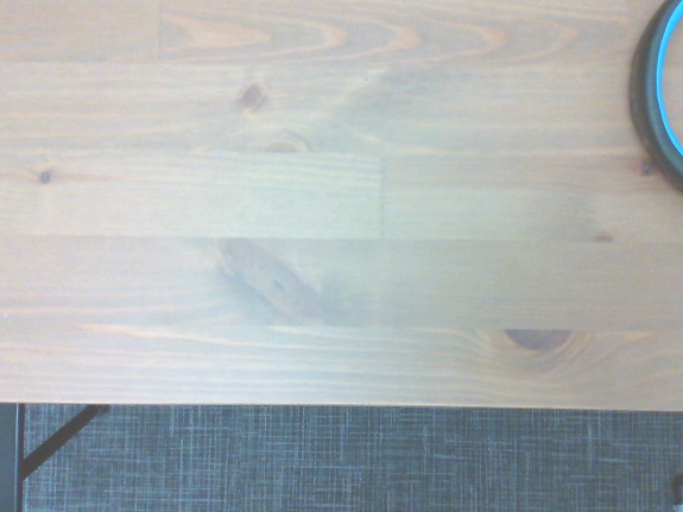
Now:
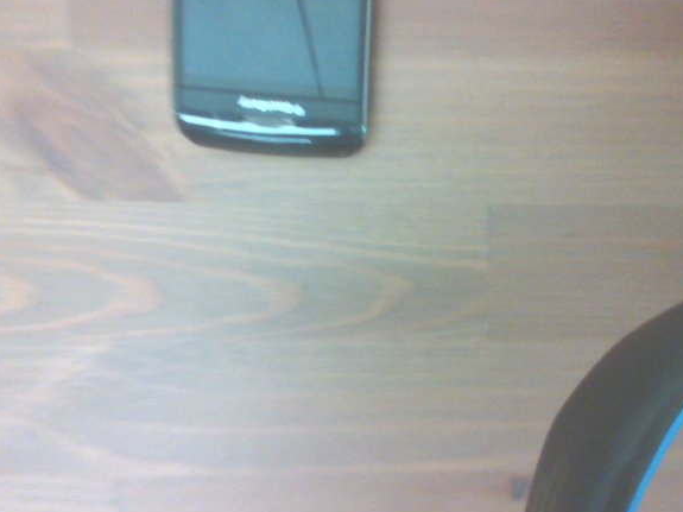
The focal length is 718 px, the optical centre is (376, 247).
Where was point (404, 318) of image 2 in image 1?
[570, 56]
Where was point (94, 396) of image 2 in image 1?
[375, 101]
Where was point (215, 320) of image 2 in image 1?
[452, 54]
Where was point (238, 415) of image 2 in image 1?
[462, 117]
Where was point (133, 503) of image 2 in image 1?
[394, 173]
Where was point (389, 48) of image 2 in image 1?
out of view
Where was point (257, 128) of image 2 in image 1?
out of view
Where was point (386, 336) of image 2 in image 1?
[559, 68]
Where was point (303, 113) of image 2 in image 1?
out of view
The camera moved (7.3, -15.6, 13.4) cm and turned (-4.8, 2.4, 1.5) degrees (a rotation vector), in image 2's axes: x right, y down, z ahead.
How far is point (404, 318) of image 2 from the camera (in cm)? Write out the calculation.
Same point in image 1: (570, 56)
Lens distortion: small
Without the rotation = (570, 56) rotated by (4.8, -2.4, -1.5) degrees = (537, -12)
Parallax in y = -12 - 318 = -330 px
Pixels from centre = -12 - 247 = -259 px
Depth = (focal length * move down - pixels from centre * move ahead) / parallax = (718 * (-15.6) - (-259) * 13.4) / (-330) = (-11200.8 - (-3470.6)) / (-330) = -7730.2 / (-330) = 23.4 cm
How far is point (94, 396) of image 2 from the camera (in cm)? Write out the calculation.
Same point in image 1: (375, 101)
Lens distortion: small
Without the rotation = (375, 101) rotated by (4.8, -2.4, -1.5) degrees = (340, 37)
Parallax in y = 37 - 396 = -359 px
Pixels from centre = 37 - 247 = -210 px
Depth = (focal length * move down - pixels from centre * move ahead) / parallax = (718 * (-15.6) - (-210) * 13.4) / (-359) = (-11200.8 - (-2814)) / (-359) = -8386.8 / (-359) = 23.4 cm
